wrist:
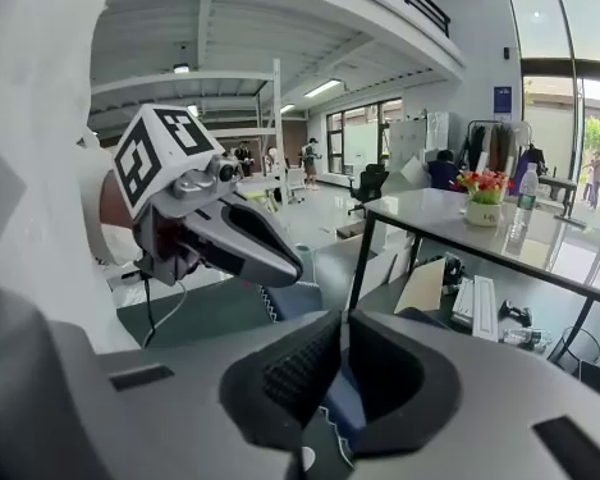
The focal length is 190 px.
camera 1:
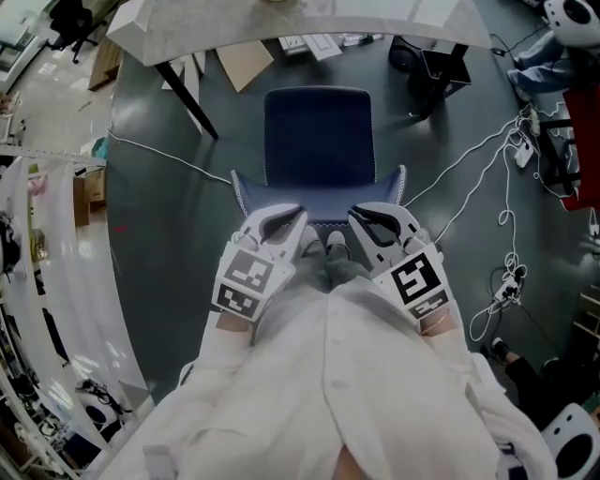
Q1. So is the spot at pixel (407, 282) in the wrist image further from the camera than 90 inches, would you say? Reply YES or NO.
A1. NO

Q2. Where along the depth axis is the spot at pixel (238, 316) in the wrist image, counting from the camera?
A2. ~51.7 inches

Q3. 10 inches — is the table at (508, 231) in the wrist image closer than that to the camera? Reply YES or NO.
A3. NO

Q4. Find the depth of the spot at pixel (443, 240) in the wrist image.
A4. ~19.4 inches

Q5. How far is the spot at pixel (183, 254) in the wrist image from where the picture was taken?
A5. ~6.7 inches

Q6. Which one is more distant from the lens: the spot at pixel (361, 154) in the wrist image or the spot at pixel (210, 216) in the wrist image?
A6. The spot at pixel (361, 154) in the wrist image

